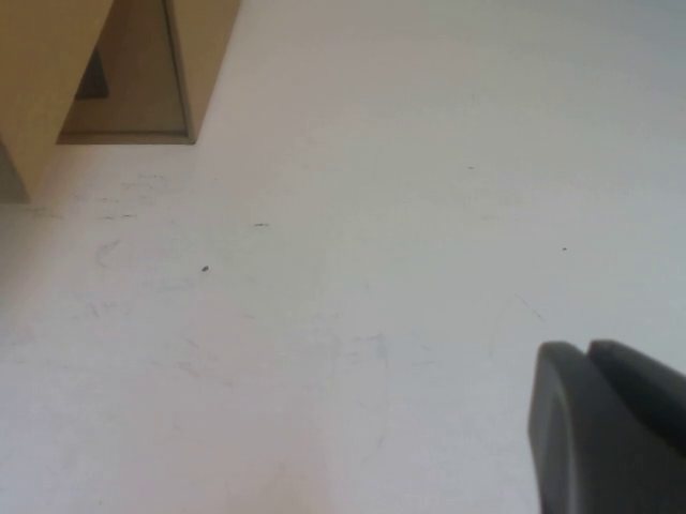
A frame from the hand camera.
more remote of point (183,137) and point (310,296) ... Point (183,137)
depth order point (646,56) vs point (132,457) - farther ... Point (646,56)
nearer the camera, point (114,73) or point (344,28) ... Point (114,73)
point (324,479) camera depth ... 25 cm
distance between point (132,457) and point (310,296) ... 11 cm
